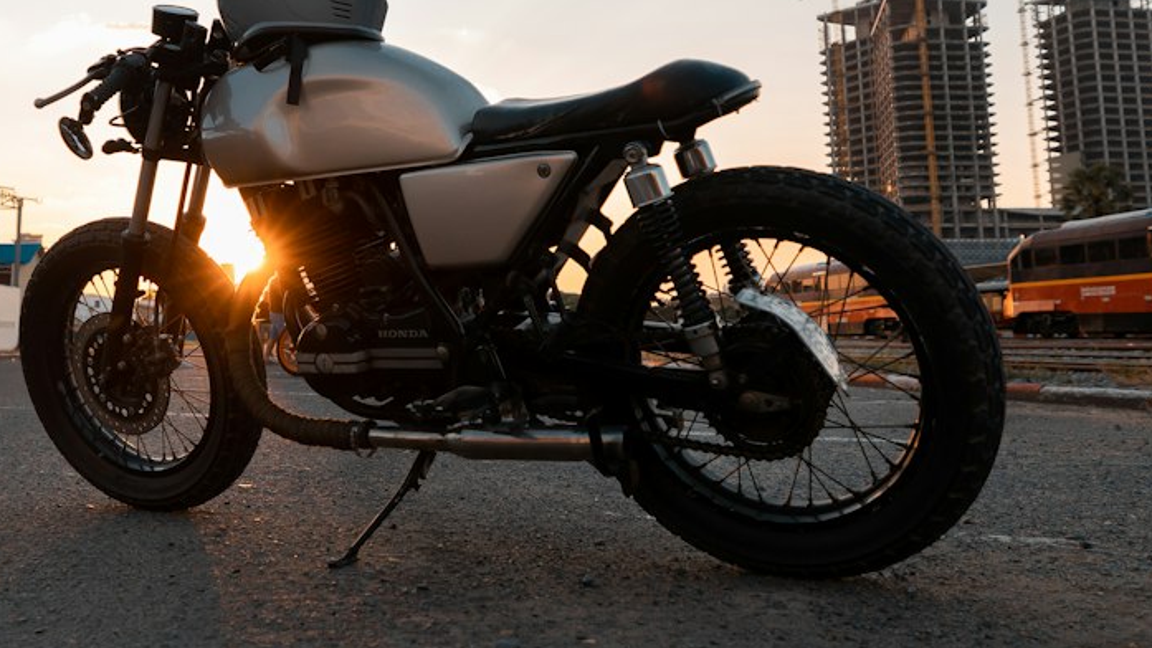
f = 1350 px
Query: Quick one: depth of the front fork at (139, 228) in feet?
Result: 9.3 feet
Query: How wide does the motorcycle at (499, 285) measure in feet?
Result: 2.8 feet
